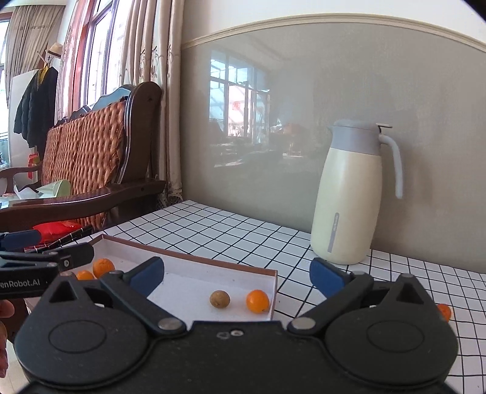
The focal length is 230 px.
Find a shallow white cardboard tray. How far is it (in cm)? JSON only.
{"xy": [188, 258], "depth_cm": 34.5}
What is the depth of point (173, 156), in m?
0.730
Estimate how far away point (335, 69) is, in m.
0.428
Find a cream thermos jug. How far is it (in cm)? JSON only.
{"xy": [349, 197], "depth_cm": 36.5}
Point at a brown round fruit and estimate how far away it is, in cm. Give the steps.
Location: (219, 298)
Edge pixels: (210, 294), (229, 304)
Apparent size = √((229 − 210)² + (304 − 294)²) = 21 px
True size ≈ 2.8 cm
Distance from the camera = focal length × true size / apparent size = 230 × 2.8 / 21 = 30.7 cm
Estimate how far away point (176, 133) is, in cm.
71.1
